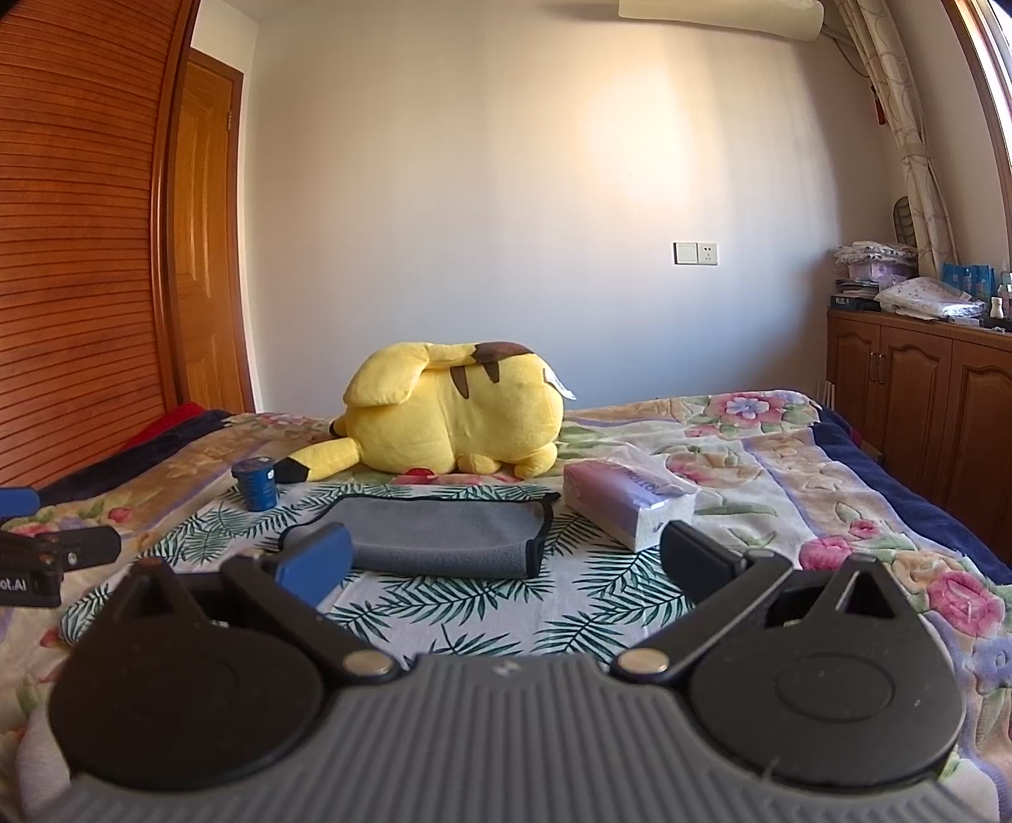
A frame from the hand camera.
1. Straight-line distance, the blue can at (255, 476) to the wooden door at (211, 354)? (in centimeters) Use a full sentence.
The distance of the blue can at (255, 476) from the wooden door at (211, 354) is about 139.8cm.
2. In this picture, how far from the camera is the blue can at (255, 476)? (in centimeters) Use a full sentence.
By my estimate, the blue can at (255, 476) is 57.4cm from the camera.
